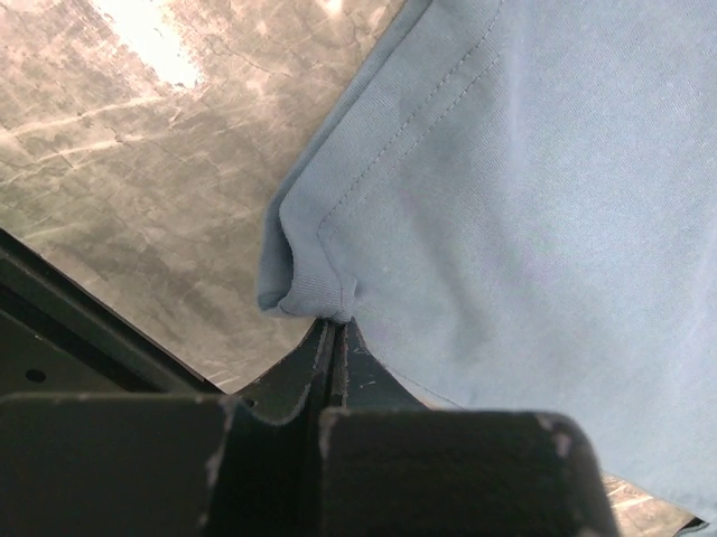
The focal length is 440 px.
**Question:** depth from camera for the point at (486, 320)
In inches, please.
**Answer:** 7.1 inches or so.

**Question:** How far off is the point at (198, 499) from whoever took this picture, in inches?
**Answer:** The camera is 1.2 inches from the point at (198, 499).

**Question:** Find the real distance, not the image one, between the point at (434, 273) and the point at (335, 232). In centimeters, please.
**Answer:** About 4.2 centimeters apart.

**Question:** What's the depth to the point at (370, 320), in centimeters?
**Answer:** 17.2 centimeters or so.

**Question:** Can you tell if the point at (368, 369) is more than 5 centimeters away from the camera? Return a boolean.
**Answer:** true

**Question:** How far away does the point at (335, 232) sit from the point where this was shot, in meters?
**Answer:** About 0.150 meters from the camera.

